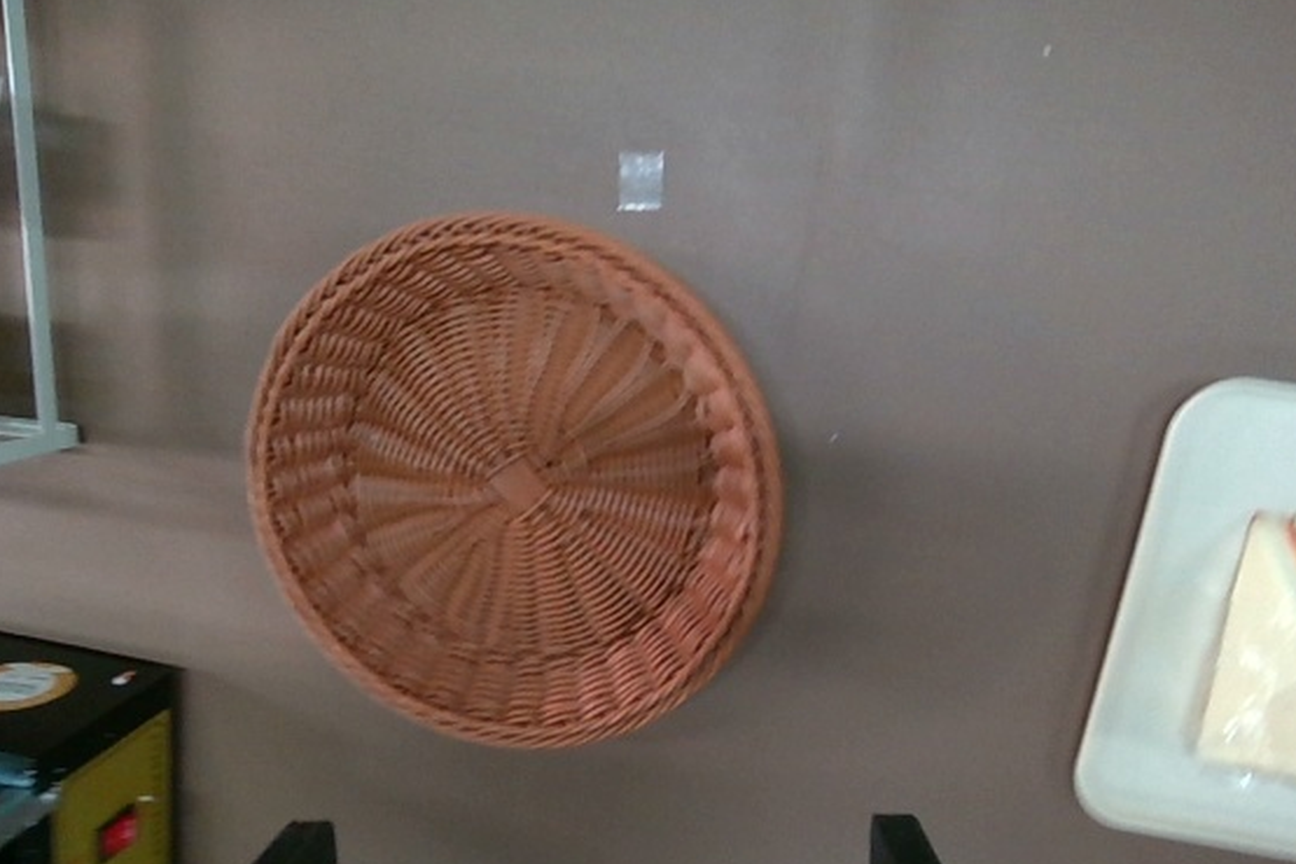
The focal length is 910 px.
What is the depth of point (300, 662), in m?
0.588
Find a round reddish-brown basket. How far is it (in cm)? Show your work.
Location: (514, 475)
Endpoints: (251, 481), (781, 481)
Apparent span = 781 - 251 = 530 px
Actual span ~ 28.7 cm
Depth = focal length * actual span / apparent span = 910 * 28.7 / 530 = 49.3 cm
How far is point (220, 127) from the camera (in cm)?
51.1
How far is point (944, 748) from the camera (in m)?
0.546
